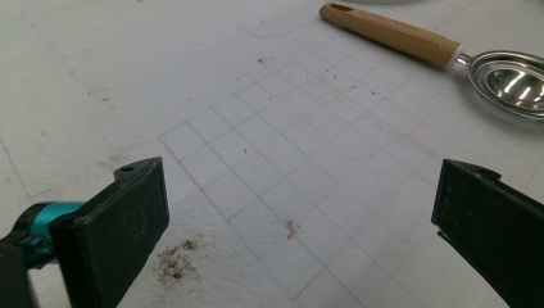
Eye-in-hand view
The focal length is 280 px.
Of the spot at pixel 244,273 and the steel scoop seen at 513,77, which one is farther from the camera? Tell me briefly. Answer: Looks like the steel scoop seen at 513,77.
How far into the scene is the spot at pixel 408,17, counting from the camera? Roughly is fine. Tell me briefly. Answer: Depth: 27 cm.
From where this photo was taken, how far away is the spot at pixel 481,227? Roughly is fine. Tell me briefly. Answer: 8 cm, roughly.
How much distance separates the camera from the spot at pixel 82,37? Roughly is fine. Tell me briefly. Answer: Roughly 23 cm from the viewpoint.
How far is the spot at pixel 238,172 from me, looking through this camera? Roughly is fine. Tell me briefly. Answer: Roughly 16 cm.
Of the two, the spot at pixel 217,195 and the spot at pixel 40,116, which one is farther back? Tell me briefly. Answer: the spot at pixel 40,116
